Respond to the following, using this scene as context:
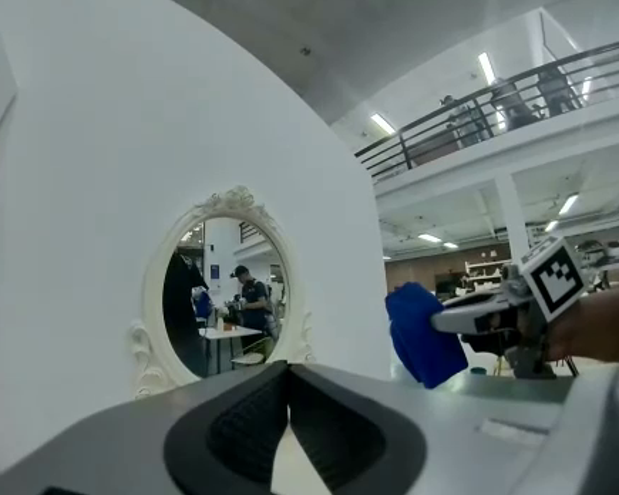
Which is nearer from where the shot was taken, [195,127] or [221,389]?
[221,389]

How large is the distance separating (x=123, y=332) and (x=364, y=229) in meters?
1.270

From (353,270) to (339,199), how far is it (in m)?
0.395

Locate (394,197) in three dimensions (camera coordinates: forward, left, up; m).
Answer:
(3.483, -1.427, 0.843)

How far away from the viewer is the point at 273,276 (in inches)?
32.52

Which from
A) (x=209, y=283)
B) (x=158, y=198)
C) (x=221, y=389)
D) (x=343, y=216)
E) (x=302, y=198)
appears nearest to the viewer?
(x=221, y=389)

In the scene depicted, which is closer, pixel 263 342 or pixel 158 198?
pixel 158 198

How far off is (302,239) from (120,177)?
692mm

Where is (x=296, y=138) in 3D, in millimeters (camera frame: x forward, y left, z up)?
(1038, 57, 559)

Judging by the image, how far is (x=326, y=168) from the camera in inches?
45.63

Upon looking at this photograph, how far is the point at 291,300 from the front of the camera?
812mm

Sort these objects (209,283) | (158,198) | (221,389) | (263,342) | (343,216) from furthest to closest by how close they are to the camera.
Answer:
(343,216) → (263,342) → (209,283) → (158,198) → (221,389)

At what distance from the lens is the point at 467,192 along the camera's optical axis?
9.138 ft

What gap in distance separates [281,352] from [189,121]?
91.6 cm

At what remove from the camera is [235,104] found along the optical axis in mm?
807

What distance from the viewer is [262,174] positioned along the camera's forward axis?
0.827 meters

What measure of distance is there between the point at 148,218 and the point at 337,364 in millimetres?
950

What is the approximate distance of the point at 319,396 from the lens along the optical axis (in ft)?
0.253

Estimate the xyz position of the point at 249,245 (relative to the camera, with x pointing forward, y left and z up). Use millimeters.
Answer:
(775, 222, 9)

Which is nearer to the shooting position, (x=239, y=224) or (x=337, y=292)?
(x=239, y=224)

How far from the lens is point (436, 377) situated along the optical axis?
24.7 cm

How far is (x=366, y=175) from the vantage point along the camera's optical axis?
1.528 metres

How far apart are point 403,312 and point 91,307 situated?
700 mm
